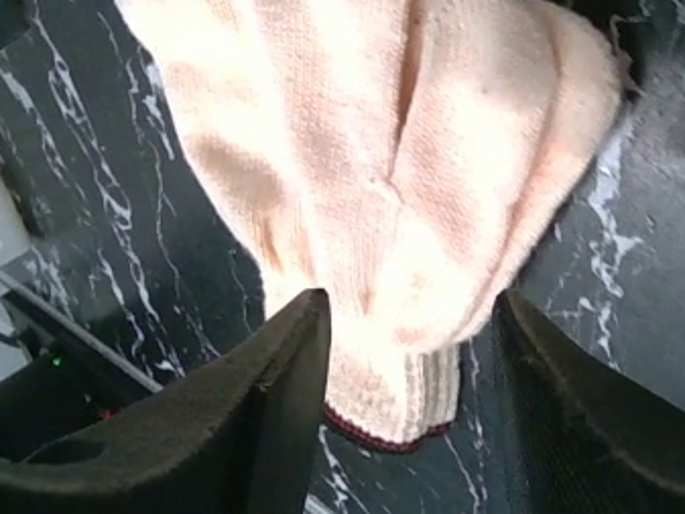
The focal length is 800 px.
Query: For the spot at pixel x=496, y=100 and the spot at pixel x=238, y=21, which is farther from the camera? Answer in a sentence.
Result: Comparing the spot at pixel x=238, y=21 and the spot at pixel x=496, y=100, the more distant object is the spot at pixel x=238, y=21.
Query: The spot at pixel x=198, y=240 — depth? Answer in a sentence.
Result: In camera coordinates, the spot at pixel x=198, y=240 has a depth of 0.333 meters.
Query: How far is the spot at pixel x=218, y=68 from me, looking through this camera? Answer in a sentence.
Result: The distance between the lens and the spot at pixel x=218, y=68 is 0.221 meters.
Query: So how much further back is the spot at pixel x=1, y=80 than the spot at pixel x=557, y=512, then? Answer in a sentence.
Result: The distance from the camera to the spot at pixel x=1, y=80 exceeds that to the spot at pixel x=557, y=512 by 0.324 meters.
